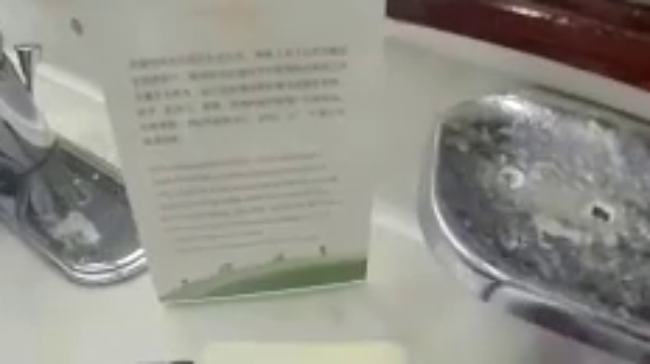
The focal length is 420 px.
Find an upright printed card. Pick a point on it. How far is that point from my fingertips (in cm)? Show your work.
Where the fingertips would meet: at (278, 353), depth: about 10.7 cm
Upright printed card: at (230, 102), depth: about 13.5 cm
Forward = object depth - fingertip depth = 13.5 - 10.7 = 2.8 cm
Right of the fingertips: about -1.7 cm
Down from the fingertips: about -7.0 cm
Distance = sqrt(forward^2 + right^2 + down^2) = sqrt(2.8^2 + (-1.7)^2 + (-7.0)^2) = 7.7 cm
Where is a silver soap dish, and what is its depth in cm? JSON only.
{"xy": [601, 219], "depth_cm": 10.1}
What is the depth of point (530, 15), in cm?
12.8
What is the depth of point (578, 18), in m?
0.12
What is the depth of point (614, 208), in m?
0.10
